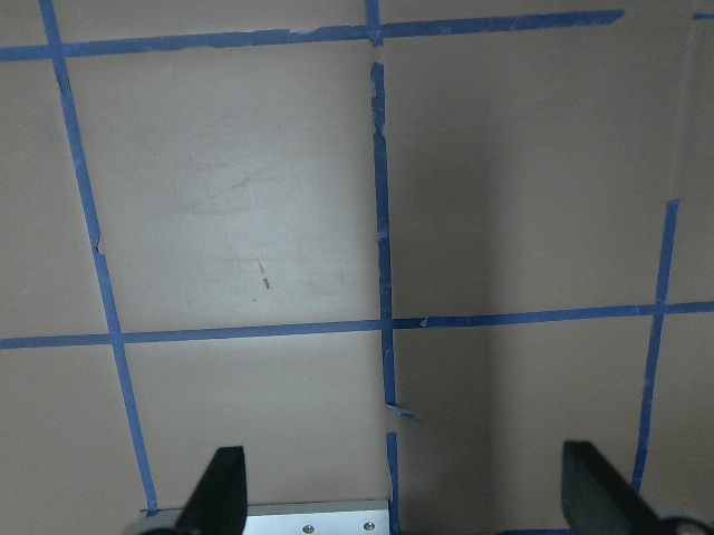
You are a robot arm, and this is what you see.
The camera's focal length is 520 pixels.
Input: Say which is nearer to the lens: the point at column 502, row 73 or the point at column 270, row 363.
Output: The point at column 502, row 73
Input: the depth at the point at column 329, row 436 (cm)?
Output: 49.5 cm
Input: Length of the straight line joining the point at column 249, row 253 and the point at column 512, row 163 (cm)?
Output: 22.9 cm
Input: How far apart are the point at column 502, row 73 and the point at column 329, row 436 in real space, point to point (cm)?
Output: 35.4 cm
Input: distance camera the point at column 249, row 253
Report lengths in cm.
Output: 43.8 cm
